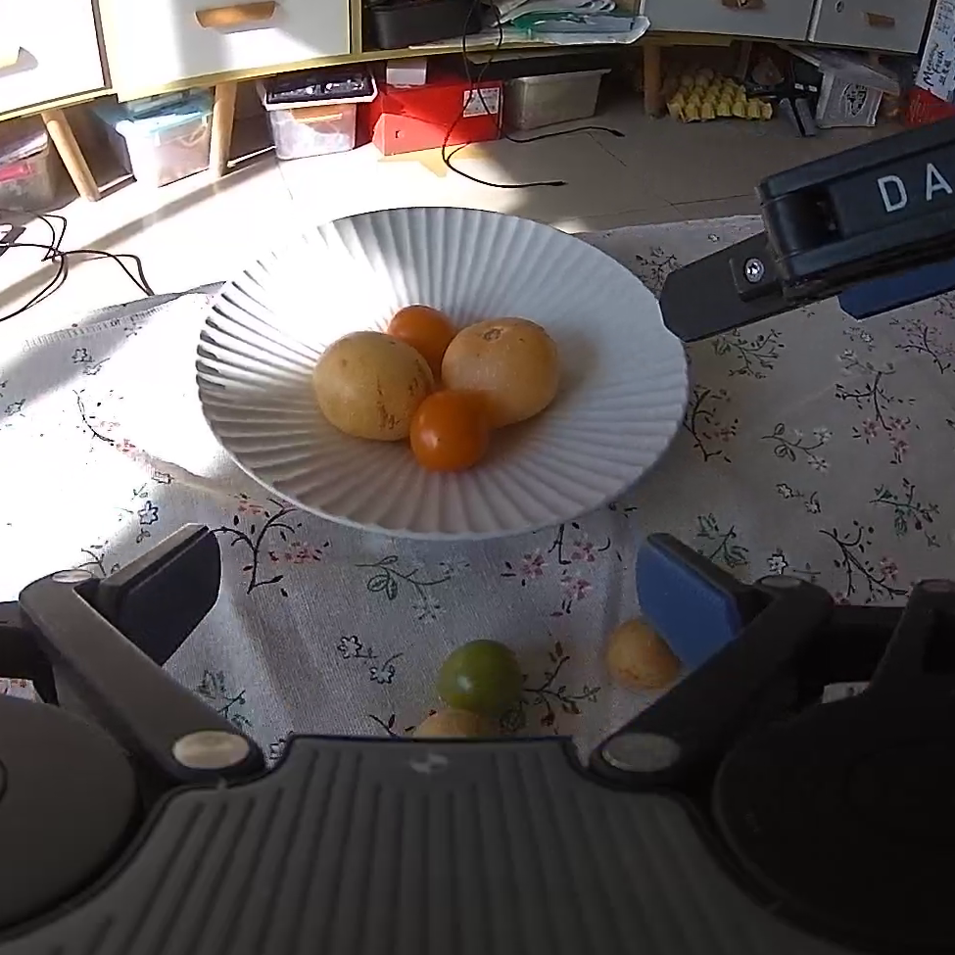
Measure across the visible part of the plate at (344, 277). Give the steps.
True size: about 19.9 cm
Edges: (197, 373), (687, 373)
Size in pixels = 687 - 197 = 490 px
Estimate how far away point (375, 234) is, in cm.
36.7
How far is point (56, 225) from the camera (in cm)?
103.1
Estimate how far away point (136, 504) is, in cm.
26.6
